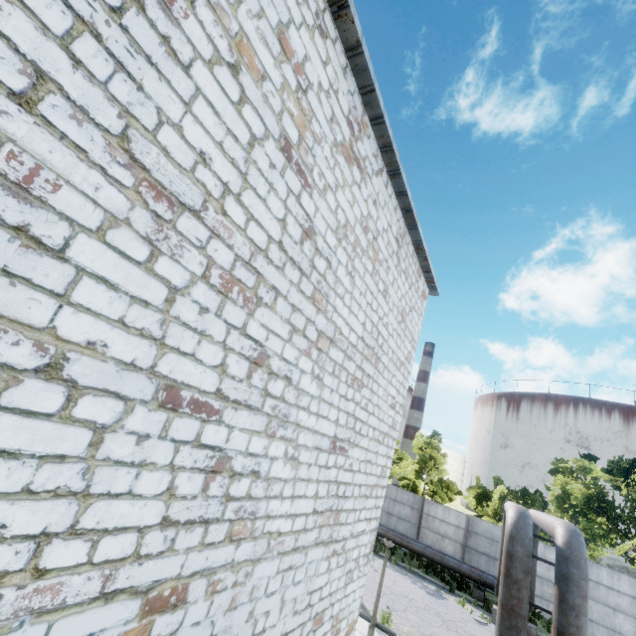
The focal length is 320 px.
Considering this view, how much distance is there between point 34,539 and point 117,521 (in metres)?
0.58

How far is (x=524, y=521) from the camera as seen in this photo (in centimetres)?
786

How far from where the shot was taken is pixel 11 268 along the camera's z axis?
2002 mm

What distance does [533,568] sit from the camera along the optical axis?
15578 mm

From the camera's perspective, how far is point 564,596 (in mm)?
6844

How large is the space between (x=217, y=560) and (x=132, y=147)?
14.3 ft

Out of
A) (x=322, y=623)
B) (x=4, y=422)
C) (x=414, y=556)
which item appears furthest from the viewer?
(x=414, y=556)

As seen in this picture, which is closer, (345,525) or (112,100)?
(112,100)

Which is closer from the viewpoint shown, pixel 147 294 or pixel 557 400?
pixel 147 294

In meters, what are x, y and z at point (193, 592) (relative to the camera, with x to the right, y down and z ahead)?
(-1.35, 2.98, 3.45)

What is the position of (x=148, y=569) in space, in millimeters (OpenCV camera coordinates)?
(-1587, 2360, 2979)

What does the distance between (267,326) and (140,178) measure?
82.7 inches

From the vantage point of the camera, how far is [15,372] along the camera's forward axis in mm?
2061

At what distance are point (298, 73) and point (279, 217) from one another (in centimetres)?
192

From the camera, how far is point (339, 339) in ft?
18.9

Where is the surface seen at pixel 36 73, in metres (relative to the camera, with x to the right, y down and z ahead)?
(-1.79, -1.56, 2.02)

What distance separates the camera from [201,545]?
11.4ft

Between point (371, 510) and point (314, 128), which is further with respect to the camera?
point (371, 510)

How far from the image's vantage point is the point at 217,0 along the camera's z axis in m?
3.06

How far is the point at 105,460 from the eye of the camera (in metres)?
2.57

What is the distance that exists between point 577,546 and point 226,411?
8831mm

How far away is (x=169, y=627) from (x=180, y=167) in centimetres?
453

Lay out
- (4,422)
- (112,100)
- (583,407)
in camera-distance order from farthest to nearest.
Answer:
(583,407) > (112,100) > (4,422)
